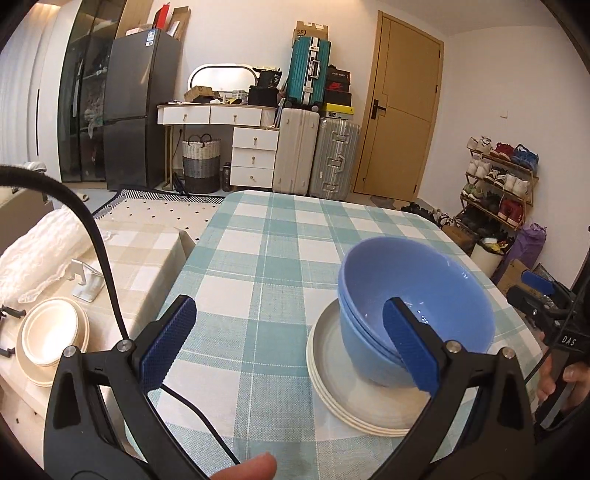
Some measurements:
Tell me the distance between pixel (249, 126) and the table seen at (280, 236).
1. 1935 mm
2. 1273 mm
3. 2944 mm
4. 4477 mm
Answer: 1
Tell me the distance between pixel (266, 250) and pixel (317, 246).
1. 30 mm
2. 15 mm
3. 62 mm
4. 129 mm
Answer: 4
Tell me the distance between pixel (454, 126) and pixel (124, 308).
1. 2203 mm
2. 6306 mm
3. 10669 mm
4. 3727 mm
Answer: 4
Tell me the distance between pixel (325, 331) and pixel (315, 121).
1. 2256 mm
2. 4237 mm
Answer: 1
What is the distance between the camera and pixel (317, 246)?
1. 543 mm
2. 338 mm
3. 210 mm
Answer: 1
